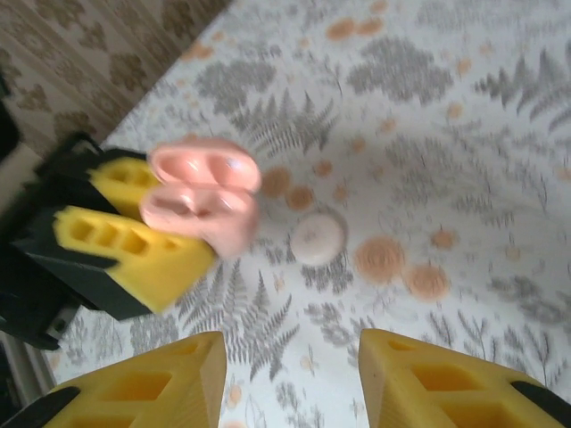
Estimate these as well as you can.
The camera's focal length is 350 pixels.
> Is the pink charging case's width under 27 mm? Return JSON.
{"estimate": false}
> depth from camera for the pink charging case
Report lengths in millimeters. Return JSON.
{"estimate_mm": 150}
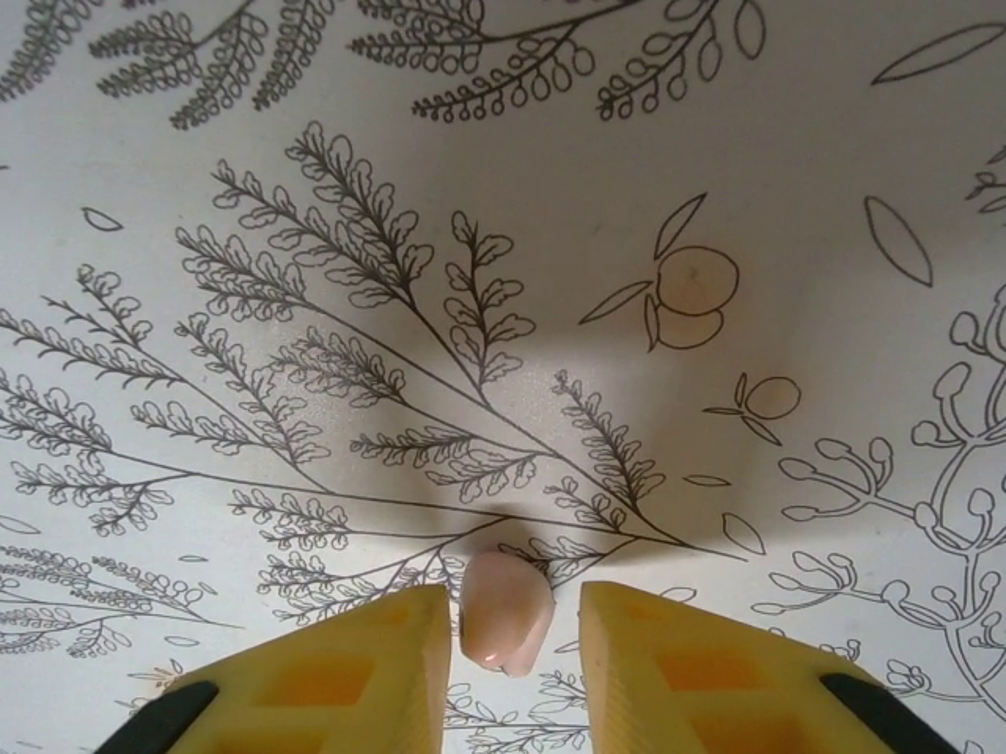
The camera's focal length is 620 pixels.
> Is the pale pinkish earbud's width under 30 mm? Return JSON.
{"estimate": true}
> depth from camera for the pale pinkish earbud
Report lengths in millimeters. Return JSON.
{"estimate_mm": 93}
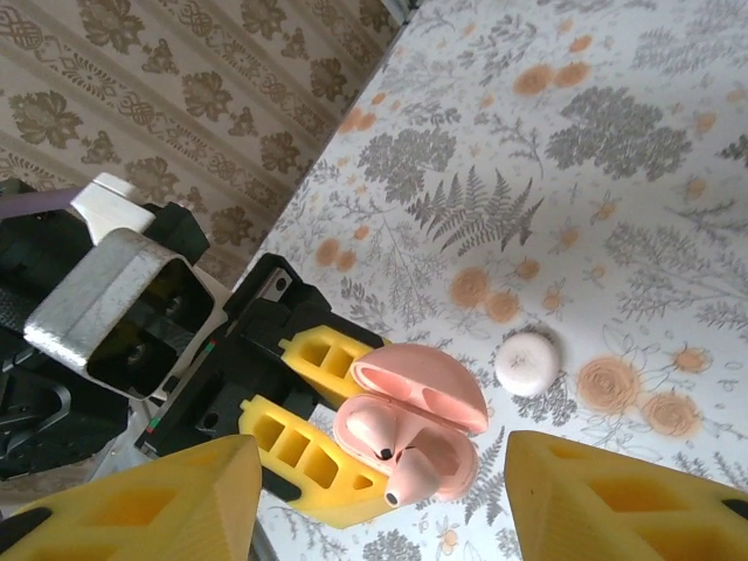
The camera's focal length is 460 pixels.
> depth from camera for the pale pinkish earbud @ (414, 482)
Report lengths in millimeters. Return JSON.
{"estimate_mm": 126}
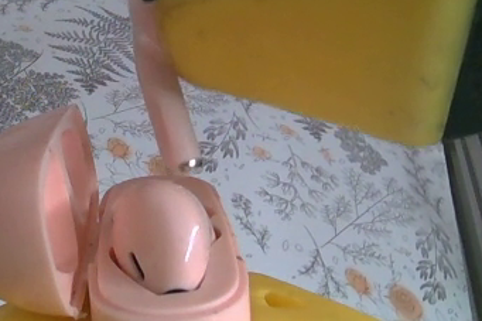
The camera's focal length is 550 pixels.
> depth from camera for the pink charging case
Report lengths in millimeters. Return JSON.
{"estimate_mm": 61}
